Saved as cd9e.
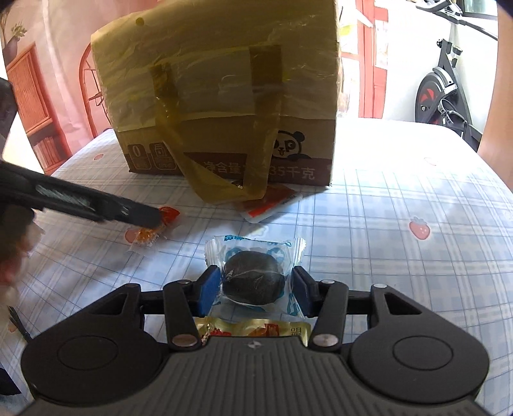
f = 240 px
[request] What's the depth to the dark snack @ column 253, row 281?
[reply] approx. 5.1 in
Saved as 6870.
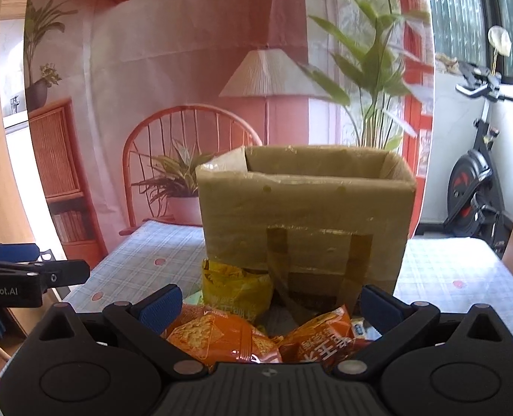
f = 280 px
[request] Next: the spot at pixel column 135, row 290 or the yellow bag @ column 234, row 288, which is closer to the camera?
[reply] the yellow bag @ column 234, row 288
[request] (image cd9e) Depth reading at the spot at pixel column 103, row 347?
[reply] approx. 1.8 in
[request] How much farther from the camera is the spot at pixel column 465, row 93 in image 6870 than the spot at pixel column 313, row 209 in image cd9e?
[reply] 24.1 in
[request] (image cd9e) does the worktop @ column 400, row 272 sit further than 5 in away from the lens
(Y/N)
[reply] Y
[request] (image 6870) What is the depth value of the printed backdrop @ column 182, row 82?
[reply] approx. 25.1 in
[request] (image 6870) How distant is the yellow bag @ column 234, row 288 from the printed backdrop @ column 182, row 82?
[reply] approx. 20.7 in
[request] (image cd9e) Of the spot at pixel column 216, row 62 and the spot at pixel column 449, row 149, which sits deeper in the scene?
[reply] the spot at pixel column 449, row 149
